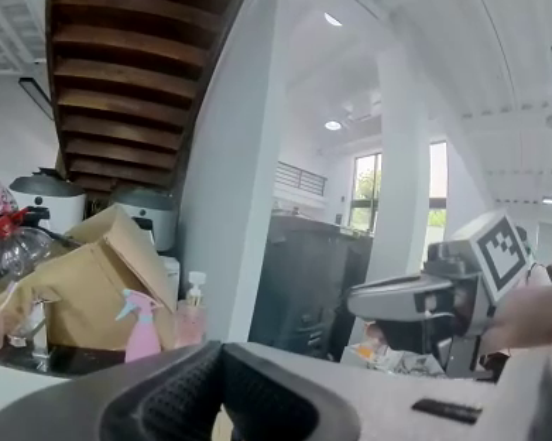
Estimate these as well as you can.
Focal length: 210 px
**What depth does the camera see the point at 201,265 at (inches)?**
53.3

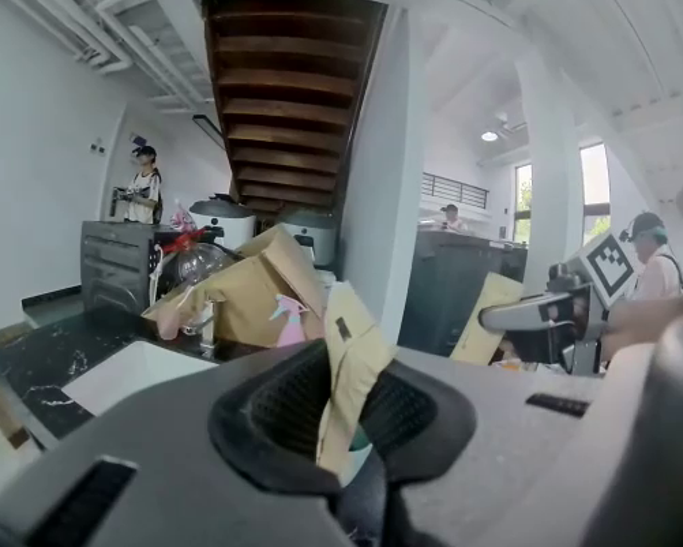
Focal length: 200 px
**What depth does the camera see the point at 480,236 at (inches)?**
35.2

